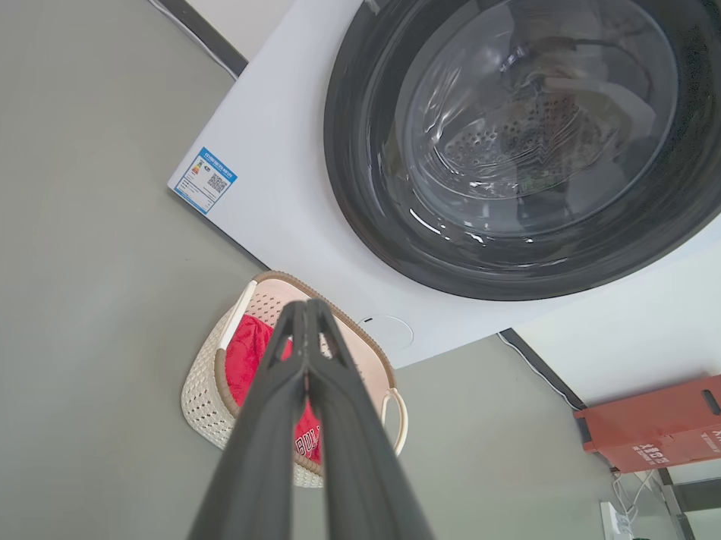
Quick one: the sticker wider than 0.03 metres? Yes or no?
yes
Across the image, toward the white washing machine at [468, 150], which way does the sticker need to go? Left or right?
right
